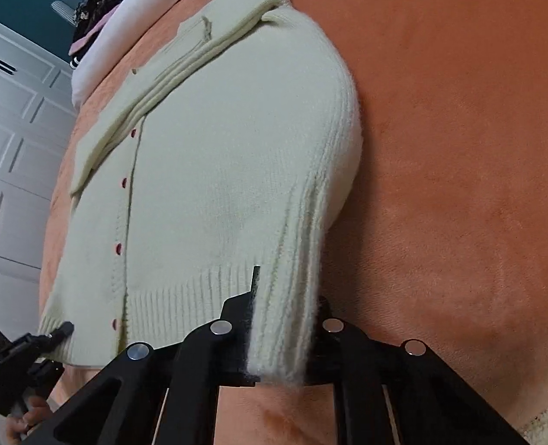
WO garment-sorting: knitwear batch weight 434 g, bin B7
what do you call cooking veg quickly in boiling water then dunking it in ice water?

Blanching

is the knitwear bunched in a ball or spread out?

It's spread out, lying mostly flat.

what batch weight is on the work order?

The batch weight is listed as 434 g.

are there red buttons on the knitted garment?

Yes, there are red buttons running down its front edge.

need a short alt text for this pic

A cream cardigan lies on a rust-orange surface with a black robot gripper at its sleeve.

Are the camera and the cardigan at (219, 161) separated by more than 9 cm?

yes

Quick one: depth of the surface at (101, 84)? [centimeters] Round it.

73

